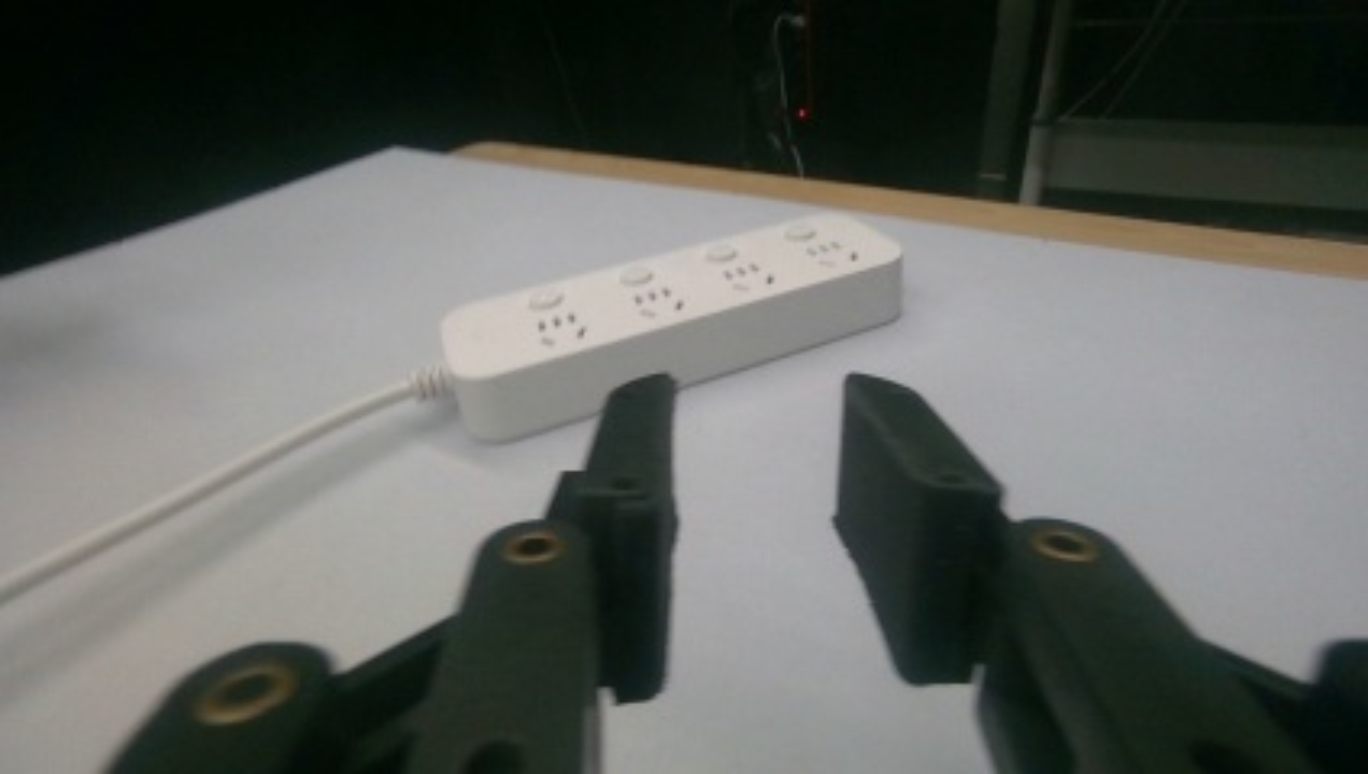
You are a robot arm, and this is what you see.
So how long's the power strip? (Unit: inches) Roughly is fine. Leave out the unit.
=> 8
How much distance separates the camera from the round button seen at (x=543, y=298)? (Unit: inches) Roughly is fine. Leave out the unit.
=> 12
How far does the camera sit from the power strip? (Unit: inches) Roughly is fine. Leave out the unit.
=> 11
